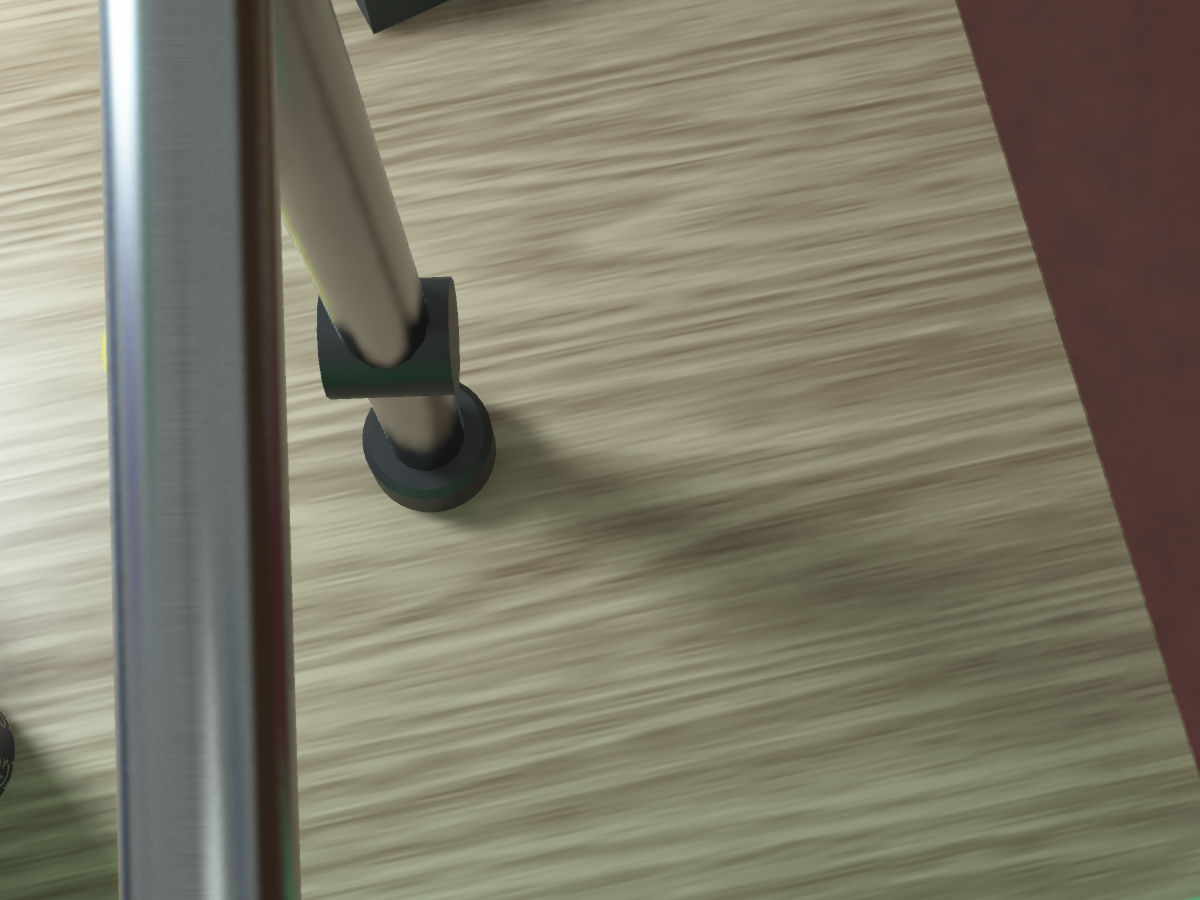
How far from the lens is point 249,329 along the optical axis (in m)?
0.373

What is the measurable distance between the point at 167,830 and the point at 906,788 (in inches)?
22.35

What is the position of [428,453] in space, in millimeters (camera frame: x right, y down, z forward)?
(-87, 2, 851)

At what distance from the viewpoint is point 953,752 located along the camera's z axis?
865mm

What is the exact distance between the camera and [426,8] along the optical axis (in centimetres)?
99.6

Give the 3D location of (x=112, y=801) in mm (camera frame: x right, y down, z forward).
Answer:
(-252, 182, 864)

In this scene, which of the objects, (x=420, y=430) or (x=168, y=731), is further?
(x=420, y=430)

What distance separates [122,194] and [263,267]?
0.113 ft

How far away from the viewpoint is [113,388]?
37.4 cm

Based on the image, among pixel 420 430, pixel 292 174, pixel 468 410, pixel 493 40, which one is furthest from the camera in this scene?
pixel 493 40

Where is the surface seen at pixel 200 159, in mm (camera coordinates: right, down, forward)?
(-89, -64, 370)

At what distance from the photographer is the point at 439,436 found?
0.835 m

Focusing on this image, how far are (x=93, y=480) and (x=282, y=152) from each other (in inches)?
17.55

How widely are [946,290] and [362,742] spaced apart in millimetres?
407

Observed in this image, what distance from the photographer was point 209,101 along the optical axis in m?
0.372

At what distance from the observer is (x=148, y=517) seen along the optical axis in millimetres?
365

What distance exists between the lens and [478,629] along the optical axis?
0.888 metres

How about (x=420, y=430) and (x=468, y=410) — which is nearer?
(x=420, y=430)

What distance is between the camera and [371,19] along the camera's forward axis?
3.211ft

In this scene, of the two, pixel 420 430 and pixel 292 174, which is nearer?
pixel 292 174

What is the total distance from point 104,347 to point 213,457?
60.2 cm

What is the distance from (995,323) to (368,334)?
404mm

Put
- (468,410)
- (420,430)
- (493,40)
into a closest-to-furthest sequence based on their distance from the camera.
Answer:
1. (420,430)
2. (468,410)
3. (493,40)
